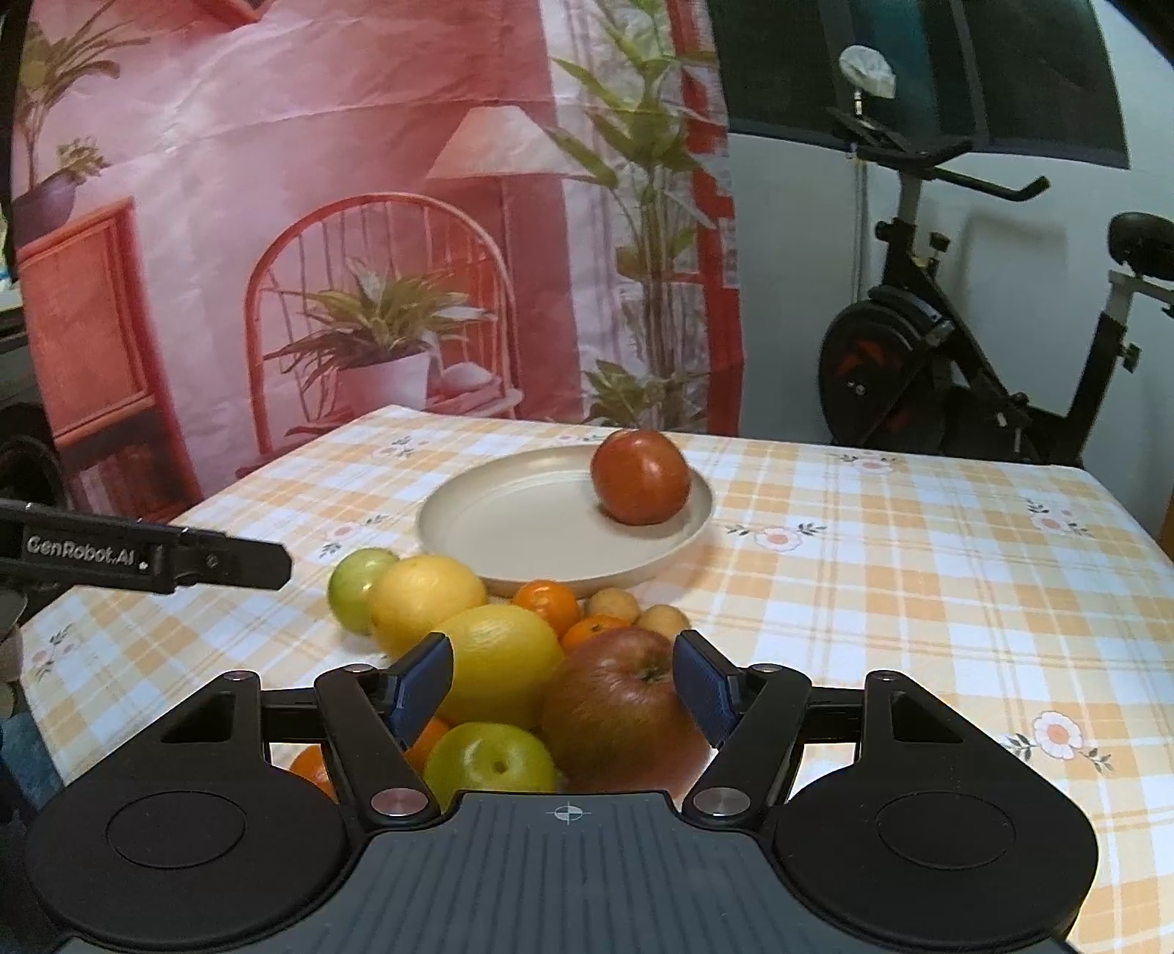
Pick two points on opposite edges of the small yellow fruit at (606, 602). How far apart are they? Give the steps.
Real size ≈ 2.5 cm
Opposite edges: (589, 599), (639, 609)
Apparent size = √((639 - 589)² + (609 - 599)²) = 51 px
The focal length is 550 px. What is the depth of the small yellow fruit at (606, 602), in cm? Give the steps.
Depth = focal length · real size / apparent size = 550 · 2.5 / 51 = 27.0 cm
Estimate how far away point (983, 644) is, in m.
0.217
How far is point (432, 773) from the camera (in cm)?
16.2
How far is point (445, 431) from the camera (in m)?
0.606
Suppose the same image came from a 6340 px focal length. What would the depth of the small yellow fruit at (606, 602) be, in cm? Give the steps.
Depth = focal length · real size / apparent size = 6340 · 2.5 / 51 = 310.8 cm
